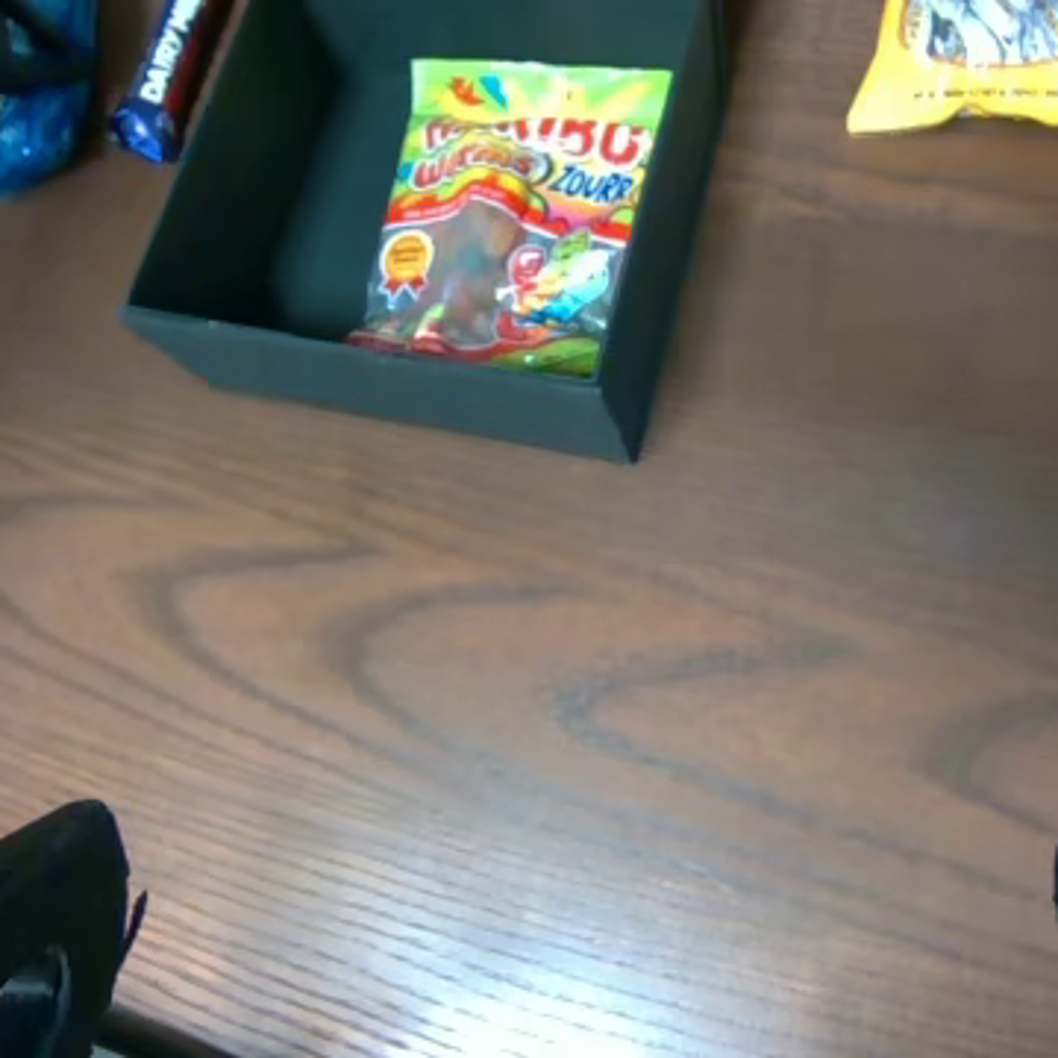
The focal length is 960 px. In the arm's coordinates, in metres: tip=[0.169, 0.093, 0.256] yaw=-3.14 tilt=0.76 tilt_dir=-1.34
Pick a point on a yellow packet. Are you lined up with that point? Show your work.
Yellow packet: at (980, 57)
Where the gripper would land, going straight down: (728, 841)
Offset right in the picture ~ 0.114 m
Offset up in the picture ~ 0.305 m
Picture right, in the arm's axes = (cos(yaw), sin(yaw)) = (cos(-3.14), sin(-3.14)) = (-1.000, -0.002)
Picture up, in the arm's axes = (-sin(yaw), cos(yaw)) = (0.002, -1.000)
Move = offset right * picture right + offset up * picture up = 0.114 * (-1.000, -0.002) + 0.305 * (0.002, -1.000) = (-0.113, -0.305) m
Target = tip + move = (0.169, 0.093) + (-0.113, -0.305) = (0.056, -0.212) m
Distance to move = sqrt((-0.113)**2 + (-0.305)**2) = 0.325 m
Lined up (within 0.02 m)? 0.325 >= 0.02, so no
